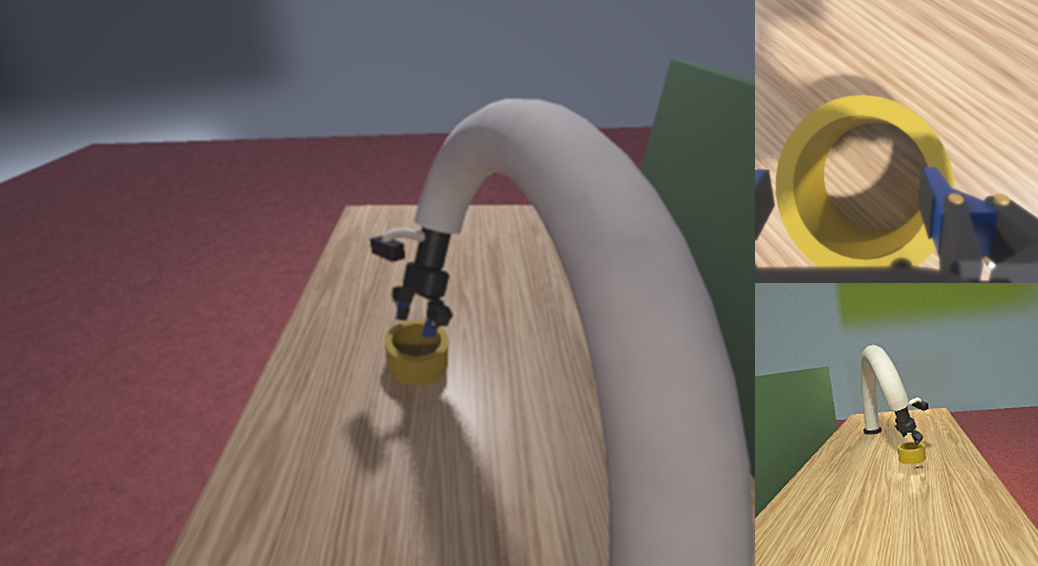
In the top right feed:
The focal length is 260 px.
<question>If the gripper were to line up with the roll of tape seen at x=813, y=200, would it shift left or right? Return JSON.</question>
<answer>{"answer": "left"}</answer>
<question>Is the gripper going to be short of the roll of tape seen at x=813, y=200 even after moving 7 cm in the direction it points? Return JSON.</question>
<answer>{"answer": false}</answer>
